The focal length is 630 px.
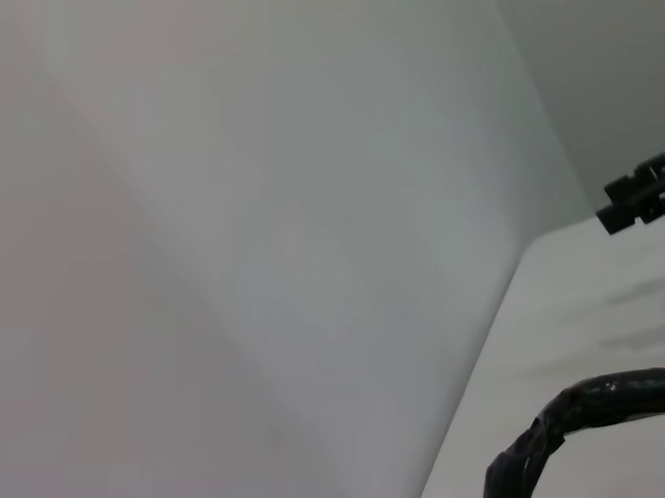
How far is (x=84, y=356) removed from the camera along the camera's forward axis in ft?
1.163

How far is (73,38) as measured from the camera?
39.1 cm

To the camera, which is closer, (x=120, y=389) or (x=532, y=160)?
(x=120, y=389)

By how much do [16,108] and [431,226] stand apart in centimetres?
48.5

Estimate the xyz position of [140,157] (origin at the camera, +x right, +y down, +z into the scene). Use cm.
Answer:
(-12.1, -6.2, 41.6)

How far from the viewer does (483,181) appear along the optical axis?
870 mm

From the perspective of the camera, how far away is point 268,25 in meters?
0.570

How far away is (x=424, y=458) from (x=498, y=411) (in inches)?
3.31

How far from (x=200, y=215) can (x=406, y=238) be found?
29.2 centimetres

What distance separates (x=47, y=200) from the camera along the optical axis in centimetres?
35.5

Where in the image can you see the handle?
(583,416)

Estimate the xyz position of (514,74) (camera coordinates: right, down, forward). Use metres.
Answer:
(0.303, -0.285, 1.020)

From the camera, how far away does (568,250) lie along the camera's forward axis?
2.713 ft

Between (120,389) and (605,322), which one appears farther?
(605,322)

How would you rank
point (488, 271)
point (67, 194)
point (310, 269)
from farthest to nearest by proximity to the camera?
1. point (488, 271)
2. point (310, 269)
3. point (67, 194)

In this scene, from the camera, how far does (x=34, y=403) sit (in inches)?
12.83

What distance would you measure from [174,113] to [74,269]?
146 millimetres

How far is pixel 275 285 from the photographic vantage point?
506 millimetres
